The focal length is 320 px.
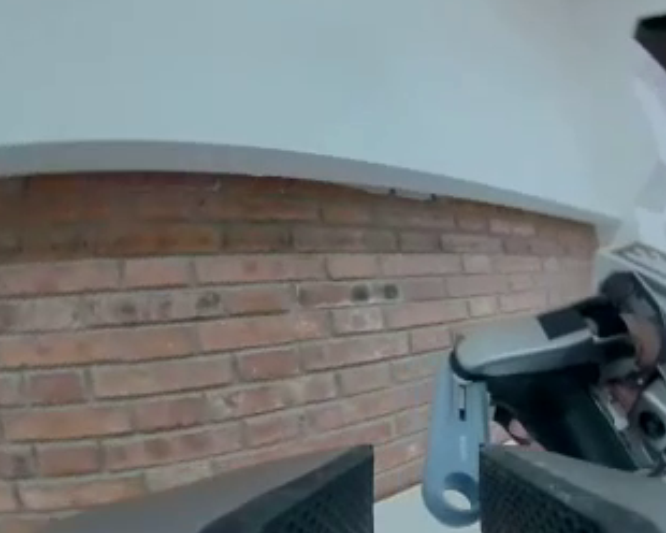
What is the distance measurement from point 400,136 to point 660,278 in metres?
0.527

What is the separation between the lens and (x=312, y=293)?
61.7cm

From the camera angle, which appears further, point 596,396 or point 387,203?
point 387,203

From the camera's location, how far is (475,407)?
138 mm

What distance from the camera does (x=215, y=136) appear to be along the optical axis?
1.561ft

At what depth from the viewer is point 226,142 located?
480mm

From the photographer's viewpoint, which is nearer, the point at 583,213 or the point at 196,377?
the point at 196,377

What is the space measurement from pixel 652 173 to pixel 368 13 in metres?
1.116

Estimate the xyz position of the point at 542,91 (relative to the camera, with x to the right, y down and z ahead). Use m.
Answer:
(0.627, -0.582, 0.827)

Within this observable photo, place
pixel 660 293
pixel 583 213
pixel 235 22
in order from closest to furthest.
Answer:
pixel 660 293 < pixel 235 22 < pixel 583 213

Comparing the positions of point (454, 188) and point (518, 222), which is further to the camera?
point (518, 222)

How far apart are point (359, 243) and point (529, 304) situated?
1.821 feet

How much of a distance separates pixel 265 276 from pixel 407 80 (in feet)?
1.587

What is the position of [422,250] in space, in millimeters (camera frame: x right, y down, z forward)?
(201, -39, 721)

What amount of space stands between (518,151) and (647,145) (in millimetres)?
701

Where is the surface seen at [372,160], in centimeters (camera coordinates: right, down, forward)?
(6.4, -18.7, 56.0)

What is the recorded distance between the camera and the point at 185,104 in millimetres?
469

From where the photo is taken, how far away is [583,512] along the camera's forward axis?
4.8 cm

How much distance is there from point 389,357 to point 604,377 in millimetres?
523

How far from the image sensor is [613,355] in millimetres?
130

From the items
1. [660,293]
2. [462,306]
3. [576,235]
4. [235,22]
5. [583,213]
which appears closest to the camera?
[660,293]

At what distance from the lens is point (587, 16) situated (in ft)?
3.447

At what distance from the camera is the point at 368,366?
24.56 inches
